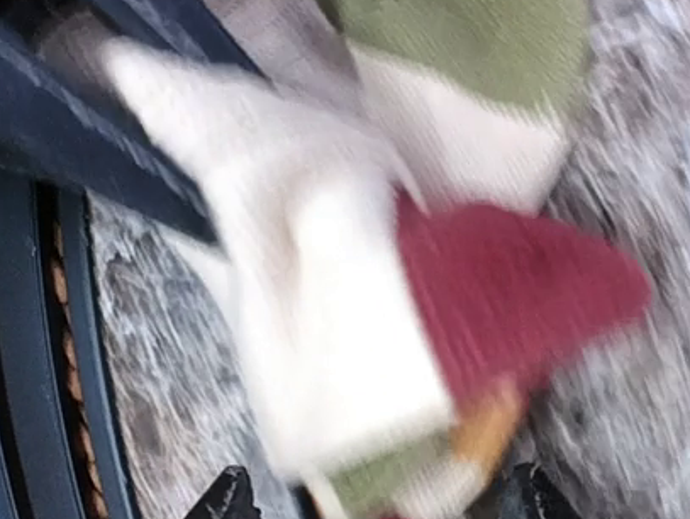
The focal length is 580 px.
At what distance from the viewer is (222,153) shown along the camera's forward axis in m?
0.068

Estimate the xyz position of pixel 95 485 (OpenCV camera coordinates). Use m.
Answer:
(-0.064, 0.058, 0.132)

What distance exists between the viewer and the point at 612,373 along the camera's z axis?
0.302 feet

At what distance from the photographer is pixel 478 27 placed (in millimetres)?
96

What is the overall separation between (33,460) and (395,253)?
0.127m

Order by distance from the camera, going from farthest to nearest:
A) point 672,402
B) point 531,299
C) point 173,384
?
point 173,384 → point 672,402 → point 531,299

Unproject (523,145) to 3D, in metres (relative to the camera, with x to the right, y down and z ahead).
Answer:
(0.030, -0.019, 0.095)

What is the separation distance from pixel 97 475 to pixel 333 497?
8.8 centimetres

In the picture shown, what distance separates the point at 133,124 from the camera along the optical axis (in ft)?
0.222

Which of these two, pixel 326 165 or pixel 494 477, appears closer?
pixel 326 165

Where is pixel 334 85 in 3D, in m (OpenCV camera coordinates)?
(-0.002, -0.032, 0.103)

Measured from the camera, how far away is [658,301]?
89 mm

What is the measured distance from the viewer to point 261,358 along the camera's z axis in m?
0.072

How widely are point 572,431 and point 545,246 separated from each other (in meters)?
0.051

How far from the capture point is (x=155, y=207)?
0.071 metres

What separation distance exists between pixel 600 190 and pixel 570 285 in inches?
1.75

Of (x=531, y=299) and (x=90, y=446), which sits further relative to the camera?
(x=90, y=446)

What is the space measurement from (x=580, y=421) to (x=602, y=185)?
0.136ft

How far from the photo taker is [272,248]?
0.069 meters

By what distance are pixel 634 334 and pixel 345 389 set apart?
5.7cm

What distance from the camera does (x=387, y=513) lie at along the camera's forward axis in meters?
0.072

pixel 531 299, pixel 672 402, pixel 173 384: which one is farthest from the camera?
pixel 173 384

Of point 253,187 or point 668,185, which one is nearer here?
point 253,187
